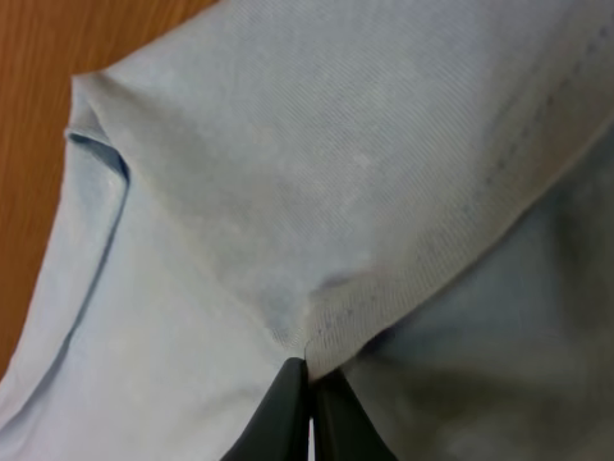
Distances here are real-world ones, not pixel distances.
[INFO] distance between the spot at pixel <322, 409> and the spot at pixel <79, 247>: 13.0cm.
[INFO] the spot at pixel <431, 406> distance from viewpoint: 9.9cm.
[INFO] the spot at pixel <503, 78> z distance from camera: 7.9cm.
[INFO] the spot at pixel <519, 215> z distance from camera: 8.2cm.
